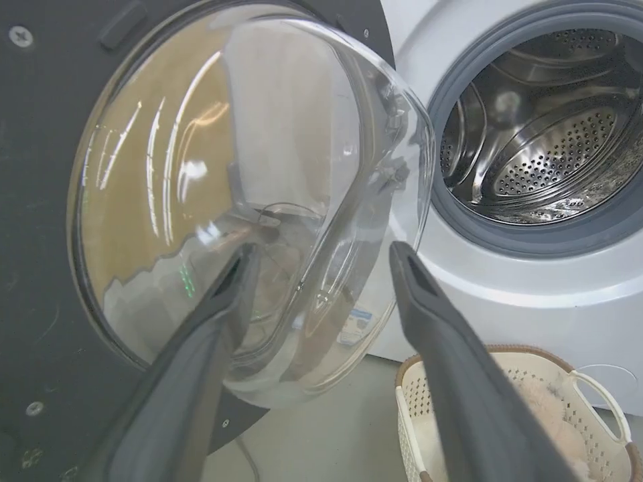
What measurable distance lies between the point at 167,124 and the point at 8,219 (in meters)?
0.08

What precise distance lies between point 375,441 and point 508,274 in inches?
14.70

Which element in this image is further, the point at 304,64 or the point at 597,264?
the point at 597,264

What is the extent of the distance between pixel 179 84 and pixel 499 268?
52.0 centimetres

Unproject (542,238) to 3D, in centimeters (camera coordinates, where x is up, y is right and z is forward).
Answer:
(0.3, 34.1, 49.0)

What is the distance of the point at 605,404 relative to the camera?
57.7 cm

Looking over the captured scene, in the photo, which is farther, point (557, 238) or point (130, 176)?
point (557, 238)

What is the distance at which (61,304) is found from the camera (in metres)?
0.17

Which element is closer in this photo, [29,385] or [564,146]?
[29,385]

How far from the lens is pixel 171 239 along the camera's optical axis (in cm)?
18.8

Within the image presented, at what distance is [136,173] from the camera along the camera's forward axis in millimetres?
174

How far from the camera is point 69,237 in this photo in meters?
0.16

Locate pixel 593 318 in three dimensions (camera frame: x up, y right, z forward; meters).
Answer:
(-0.124, 0.428, 0.494)

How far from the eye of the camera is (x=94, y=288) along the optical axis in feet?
0.59

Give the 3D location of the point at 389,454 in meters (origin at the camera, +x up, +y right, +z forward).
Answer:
(-0.372, 0.117, 0.566)

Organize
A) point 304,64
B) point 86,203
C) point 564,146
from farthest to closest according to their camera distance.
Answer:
point 564,146
point 304,64
point 86,203

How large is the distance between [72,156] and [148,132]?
37mm

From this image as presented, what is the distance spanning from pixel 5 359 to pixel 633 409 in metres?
0.86

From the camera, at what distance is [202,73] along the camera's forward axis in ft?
0.60

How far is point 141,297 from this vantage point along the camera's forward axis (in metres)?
0.19

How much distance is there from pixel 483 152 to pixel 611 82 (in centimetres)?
28.0

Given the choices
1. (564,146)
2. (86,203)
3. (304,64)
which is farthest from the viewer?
(564,146)

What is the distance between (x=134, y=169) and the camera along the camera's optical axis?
0.17 metres
